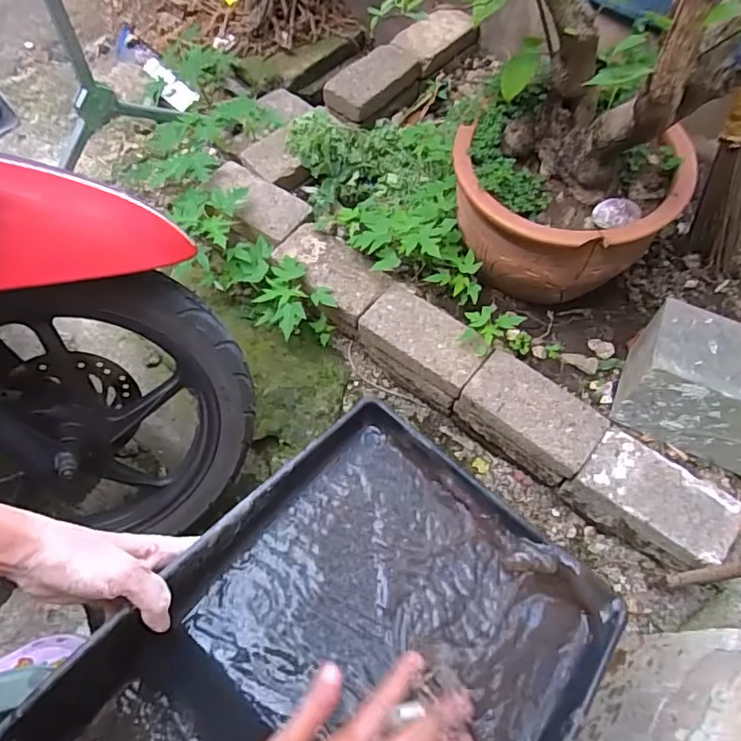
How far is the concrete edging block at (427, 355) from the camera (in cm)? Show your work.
Edges: (366, 311), (469, 379)
Real size ≈ 21.7 cm
Apparent size = √((469 - 366)² + (379 - 311)²) = 123 px
Focal length ≈ 540 px
Depth = focal length · real size / apparent size = 540 · 21.7 / 123 = 95.3 cm
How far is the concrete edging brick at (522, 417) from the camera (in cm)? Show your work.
Edges: (471, 378), (588, 458)
Real size ≈ 23.2 cm
Apparent size = √((588 - 471)² + (458 - 378)²) = 142 px
Depth = focal length · real size / apparent size = 540 · 23.2 / 142 = 88.2 cm
